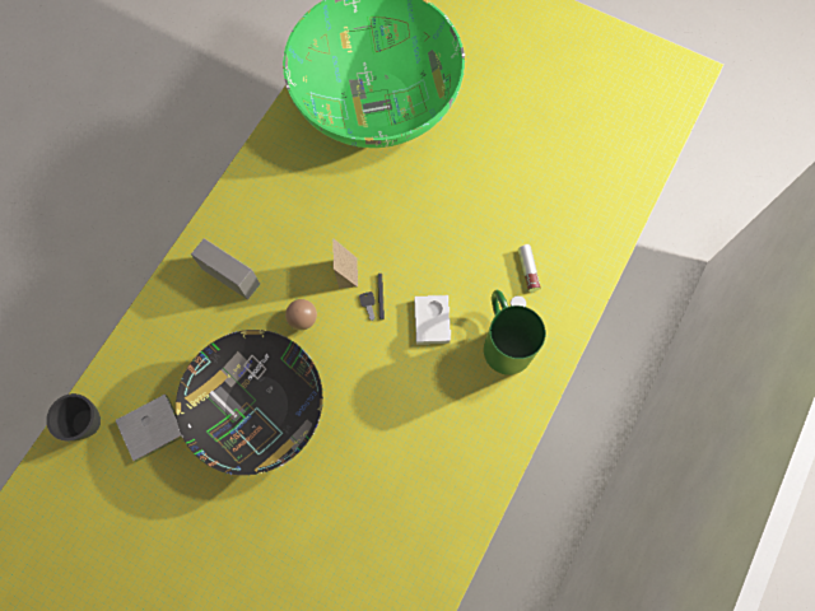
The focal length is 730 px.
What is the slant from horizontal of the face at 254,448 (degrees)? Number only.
35
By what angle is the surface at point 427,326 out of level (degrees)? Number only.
0
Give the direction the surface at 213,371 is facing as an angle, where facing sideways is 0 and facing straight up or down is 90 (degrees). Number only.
51
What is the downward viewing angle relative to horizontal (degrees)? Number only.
72
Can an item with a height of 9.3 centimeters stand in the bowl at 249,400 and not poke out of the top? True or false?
false
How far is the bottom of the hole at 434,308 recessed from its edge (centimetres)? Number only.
0.9
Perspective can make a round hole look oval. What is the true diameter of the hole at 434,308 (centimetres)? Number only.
2.3
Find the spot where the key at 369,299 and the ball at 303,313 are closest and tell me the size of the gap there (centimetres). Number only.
6.3
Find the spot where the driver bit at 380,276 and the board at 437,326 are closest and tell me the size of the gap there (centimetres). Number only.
4.3
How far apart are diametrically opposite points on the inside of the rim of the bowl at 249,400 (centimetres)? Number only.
18.5
